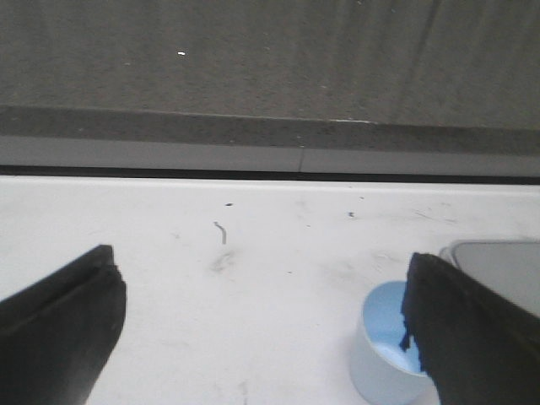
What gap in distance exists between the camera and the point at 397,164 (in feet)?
1.75

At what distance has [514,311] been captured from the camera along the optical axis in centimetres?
7.2

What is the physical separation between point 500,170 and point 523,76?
164 millimetres

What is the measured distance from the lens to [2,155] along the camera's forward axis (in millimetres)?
490

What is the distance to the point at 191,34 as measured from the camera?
625mm

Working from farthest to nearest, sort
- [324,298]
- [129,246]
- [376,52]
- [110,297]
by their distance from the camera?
[376,52]
[129,246]
[324,298]
[110,297]

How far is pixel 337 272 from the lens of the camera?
43.1 cm

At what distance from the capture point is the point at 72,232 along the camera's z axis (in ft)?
1.45

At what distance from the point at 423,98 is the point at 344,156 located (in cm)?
12.8

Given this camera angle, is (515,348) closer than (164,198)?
Yes

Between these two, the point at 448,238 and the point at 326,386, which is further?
the point at 448,238

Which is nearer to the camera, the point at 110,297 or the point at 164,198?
the point at 110,297

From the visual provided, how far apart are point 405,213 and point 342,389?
0.23 meters

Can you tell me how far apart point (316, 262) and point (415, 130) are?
0.642 ft

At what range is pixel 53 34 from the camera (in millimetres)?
583

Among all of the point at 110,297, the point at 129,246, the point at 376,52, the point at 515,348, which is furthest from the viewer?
the point at 376,52

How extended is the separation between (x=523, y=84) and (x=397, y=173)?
8.95 inches

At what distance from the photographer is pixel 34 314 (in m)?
0.07

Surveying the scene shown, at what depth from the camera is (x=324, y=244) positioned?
0.46 m

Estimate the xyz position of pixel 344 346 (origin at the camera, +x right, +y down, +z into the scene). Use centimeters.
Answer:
(6.6, 14.5, 37.2)

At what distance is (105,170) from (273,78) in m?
0.24

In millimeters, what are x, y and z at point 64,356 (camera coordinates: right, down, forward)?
(-38, 32, 76)

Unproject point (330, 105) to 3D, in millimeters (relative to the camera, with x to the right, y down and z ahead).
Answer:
(72, -95, 500)
